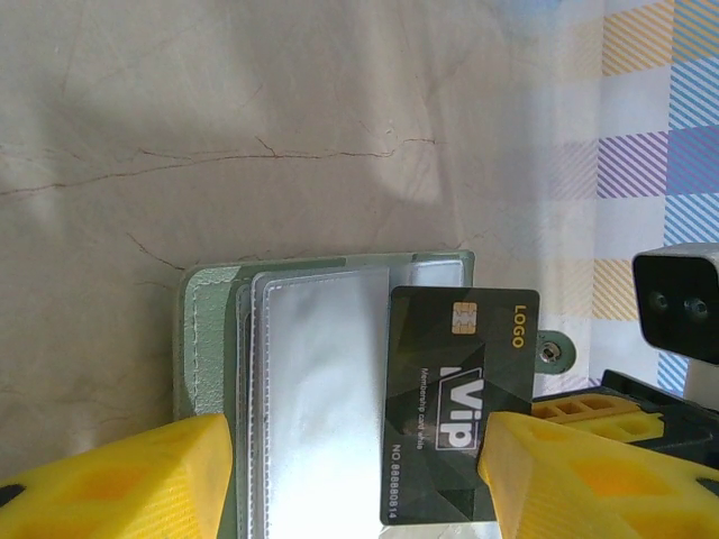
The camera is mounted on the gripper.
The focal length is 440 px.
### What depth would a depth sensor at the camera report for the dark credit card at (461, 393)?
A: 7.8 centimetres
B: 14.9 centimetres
B

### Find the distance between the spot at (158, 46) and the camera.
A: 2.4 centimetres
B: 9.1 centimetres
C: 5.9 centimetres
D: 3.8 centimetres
B

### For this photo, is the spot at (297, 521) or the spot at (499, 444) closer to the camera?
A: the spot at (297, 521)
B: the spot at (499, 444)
B

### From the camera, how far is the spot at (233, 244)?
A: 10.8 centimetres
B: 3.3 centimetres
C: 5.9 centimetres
A

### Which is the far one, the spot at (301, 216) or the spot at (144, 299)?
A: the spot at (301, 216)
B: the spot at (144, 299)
A

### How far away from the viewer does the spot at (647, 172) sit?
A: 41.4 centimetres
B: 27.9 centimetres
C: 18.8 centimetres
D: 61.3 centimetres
D

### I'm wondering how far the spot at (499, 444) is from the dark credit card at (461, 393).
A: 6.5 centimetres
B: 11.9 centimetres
A

